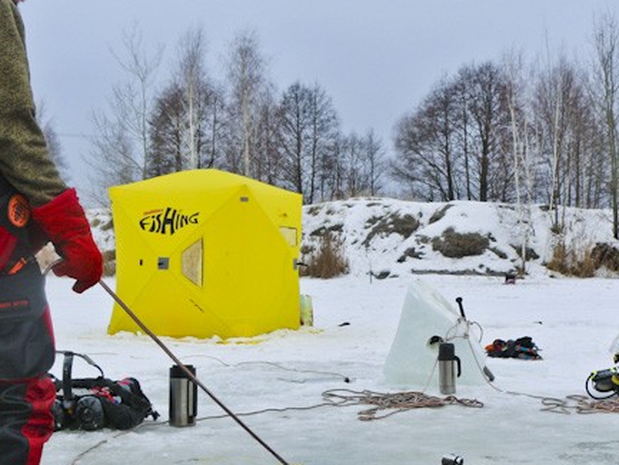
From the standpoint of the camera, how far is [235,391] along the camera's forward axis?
24.6 feet

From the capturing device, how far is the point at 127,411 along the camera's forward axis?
5.78 meters

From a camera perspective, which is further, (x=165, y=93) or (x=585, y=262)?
(x=165, y=93)

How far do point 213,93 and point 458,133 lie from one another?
11.9 m

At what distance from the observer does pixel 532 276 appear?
81.6ft

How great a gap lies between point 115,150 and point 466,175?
1729 cm

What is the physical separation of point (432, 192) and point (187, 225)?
32.8m

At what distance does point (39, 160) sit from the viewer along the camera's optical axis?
2473 millimetres

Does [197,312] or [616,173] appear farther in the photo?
[616,173]

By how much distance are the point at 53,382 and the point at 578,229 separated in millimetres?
27206

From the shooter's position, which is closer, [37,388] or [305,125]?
[37,388]

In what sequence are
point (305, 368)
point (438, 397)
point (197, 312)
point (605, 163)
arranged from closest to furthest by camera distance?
point (438, 397), point (305, 368), point (197, 312), point (605, 163)

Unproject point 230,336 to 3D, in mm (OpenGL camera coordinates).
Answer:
(-1034, -1383, -11808)

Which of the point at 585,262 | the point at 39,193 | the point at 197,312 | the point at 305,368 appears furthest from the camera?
the point at 585,262

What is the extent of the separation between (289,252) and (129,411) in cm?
693

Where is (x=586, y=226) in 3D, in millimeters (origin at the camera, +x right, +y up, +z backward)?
(9068, 199, -28572)

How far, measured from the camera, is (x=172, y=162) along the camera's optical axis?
34097mm

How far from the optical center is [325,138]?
45487mm

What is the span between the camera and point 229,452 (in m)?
5.09

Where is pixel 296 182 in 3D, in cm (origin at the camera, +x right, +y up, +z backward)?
(-61, 246, -4439)

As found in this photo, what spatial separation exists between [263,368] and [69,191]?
21.6 feet

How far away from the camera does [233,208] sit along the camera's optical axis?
11.9 m

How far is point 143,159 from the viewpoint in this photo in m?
30.0
